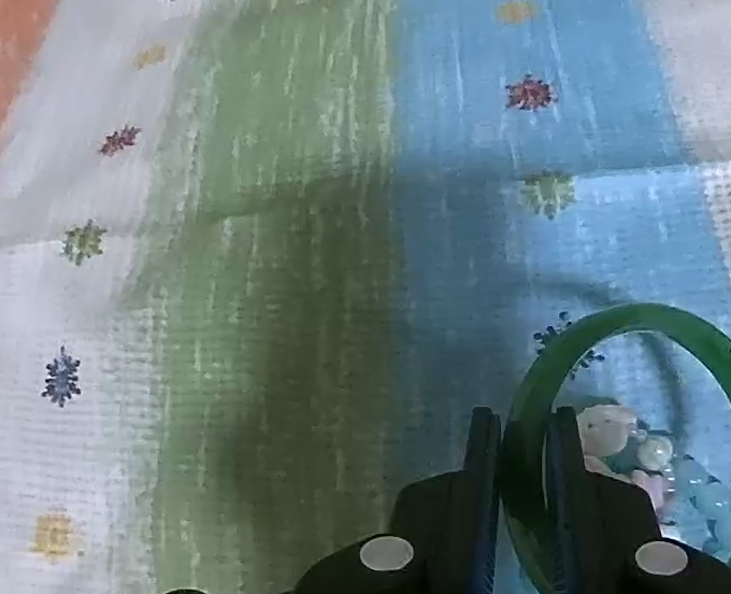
Q: Where along the depth axis is point (268,365), counting from the camera, in millimeters?
A: around 224 mm
Q: Distance from camera to point (581,270): does it exceed 350 mm?
A: no
Q: Which has the larger depth value, point (134,158) or point (693,418)?
A: point (134,158)
Q: From the camera, how far is point (329,588), in millimeters?
A: around 77 mm
